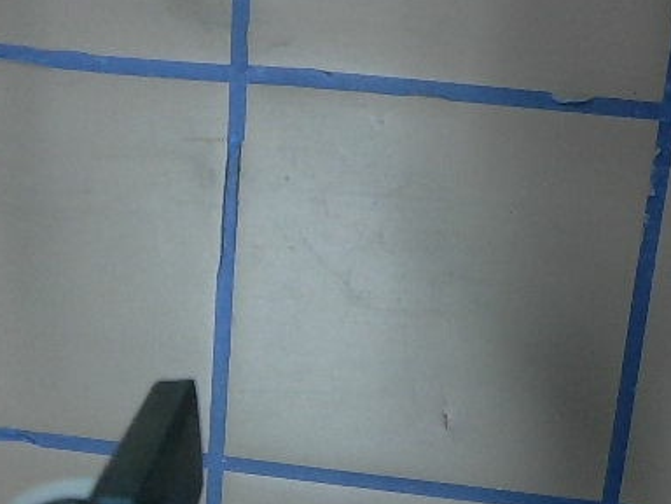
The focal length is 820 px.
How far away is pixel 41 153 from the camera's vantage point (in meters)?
0.480

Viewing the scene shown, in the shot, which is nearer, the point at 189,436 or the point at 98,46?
the point at 189,436

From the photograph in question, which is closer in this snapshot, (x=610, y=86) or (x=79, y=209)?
(x=610, y=86)

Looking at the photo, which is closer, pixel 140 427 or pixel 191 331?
pixel 140 427

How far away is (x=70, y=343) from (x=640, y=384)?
337 mm

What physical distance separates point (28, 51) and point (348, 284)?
224 millimetres

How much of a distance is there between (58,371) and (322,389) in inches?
6.35

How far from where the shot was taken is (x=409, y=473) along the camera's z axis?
49.9 cm

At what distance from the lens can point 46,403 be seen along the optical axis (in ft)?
1.701

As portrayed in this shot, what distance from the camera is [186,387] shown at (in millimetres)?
143

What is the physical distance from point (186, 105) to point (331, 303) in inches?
5.50

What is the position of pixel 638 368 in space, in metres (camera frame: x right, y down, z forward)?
(0.174, 0.067, 0.465)

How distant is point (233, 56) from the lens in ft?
1.482

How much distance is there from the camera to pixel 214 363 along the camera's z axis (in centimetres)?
49.8

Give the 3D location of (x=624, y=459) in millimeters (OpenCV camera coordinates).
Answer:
(170, 121, 479)

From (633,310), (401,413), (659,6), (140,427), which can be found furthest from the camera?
(401,413)

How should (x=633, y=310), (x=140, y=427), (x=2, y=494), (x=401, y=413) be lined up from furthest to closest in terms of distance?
(x=2, y=494) → (x=401, y=413) → (x=633, y=310) → (x=140, y=427)

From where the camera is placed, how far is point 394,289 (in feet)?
1.550

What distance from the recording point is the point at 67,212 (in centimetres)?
48.6

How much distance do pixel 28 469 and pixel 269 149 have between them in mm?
256

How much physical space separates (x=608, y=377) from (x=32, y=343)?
1.125ft

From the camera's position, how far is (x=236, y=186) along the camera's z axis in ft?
1.540

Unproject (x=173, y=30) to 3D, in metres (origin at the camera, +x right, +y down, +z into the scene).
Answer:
(-0.090, -0.123, 0.452)
